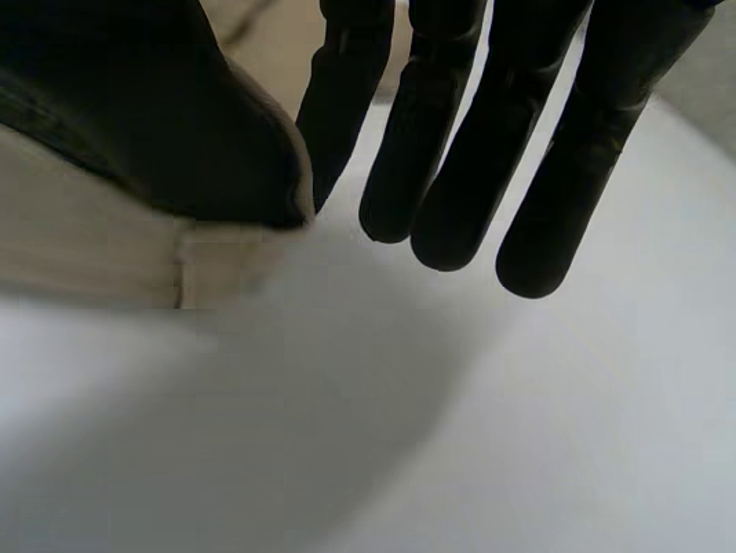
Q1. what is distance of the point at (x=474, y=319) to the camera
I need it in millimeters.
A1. 234 mm

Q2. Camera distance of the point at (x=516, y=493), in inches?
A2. 7.6 in

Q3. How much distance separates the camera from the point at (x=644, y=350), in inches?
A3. 10.6 in

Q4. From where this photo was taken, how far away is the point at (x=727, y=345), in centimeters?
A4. 30.8 cm

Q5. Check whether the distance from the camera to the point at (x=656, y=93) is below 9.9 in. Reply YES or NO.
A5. NO

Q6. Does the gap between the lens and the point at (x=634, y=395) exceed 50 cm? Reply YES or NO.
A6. NO

